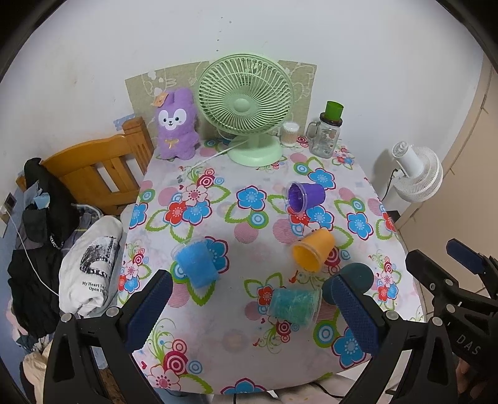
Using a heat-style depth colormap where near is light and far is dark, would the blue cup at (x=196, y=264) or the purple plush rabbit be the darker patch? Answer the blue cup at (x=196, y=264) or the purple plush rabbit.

The purple plush rabbit

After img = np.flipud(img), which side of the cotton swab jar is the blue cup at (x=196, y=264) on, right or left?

Left

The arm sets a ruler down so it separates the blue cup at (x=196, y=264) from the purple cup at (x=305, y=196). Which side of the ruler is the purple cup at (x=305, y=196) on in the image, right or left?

Right

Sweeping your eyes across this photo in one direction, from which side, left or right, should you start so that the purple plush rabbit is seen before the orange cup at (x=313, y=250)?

Left

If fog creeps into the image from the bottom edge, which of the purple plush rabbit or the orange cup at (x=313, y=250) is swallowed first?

The orange cup

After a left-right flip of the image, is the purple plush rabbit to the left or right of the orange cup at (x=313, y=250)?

Right

